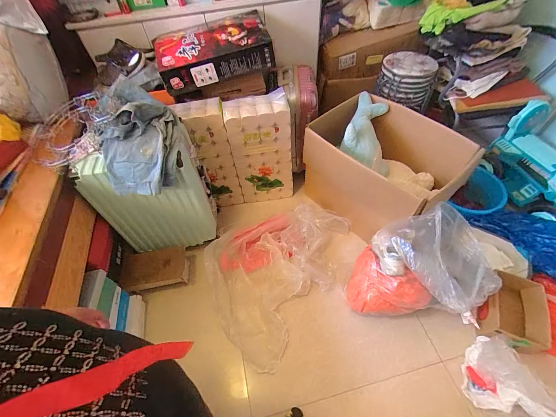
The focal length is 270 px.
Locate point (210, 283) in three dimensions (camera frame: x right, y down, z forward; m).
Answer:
(-0.337, 0.372, 1.316)

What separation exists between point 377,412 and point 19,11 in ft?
6.407

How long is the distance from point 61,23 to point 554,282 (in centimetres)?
245.4

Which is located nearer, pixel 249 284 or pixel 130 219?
pixel 130 219

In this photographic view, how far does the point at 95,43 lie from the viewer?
51.62 inches

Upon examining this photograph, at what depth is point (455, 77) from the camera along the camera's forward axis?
4.365 feet

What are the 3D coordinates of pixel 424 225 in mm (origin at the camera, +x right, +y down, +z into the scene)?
(567, 65, 1029)

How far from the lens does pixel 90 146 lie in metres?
0.959

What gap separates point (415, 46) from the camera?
1.427 m

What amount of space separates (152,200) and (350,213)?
1080mm

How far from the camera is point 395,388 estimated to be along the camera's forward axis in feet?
3.467

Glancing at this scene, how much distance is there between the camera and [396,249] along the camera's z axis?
104.4 centimetres

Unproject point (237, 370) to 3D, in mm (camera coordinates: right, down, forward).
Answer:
(-170, 683, 1119)

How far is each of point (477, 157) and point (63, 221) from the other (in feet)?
5.113

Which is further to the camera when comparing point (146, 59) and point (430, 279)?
point (146, 59)

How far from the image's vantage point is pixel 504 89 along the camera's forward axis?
4.651 ft

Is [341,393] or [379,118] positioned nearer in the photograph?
[341,393]

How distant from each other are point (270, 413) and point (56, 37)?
1.858 metres

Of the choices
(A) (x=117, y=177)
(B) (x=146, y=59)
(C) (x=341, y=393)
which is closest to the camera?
(A) (x=117, y=177)

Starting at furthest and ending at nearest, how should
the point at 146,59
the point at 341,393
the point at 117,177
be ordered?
1. the point at 146,59
2. the point at 341,393
3. the point at 117,177

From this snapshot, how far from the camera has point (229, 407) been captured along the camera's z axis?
3.432 feet

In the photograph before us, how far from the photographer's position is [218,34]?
3.652 ft

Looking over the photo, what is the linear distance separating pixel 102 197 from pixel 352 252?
3.858 ft
